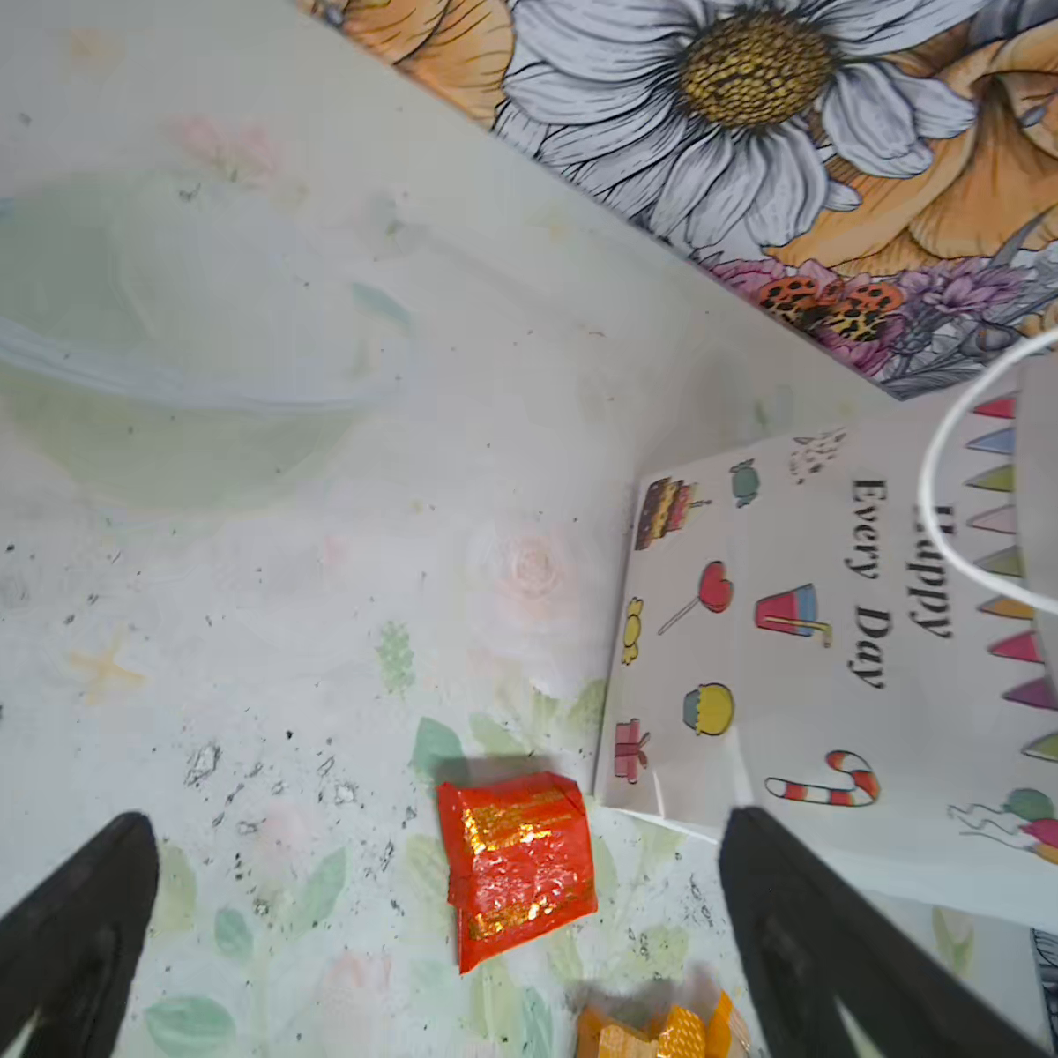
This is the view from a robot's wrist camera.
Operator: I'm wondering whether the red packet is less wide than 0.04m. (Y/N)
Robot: N
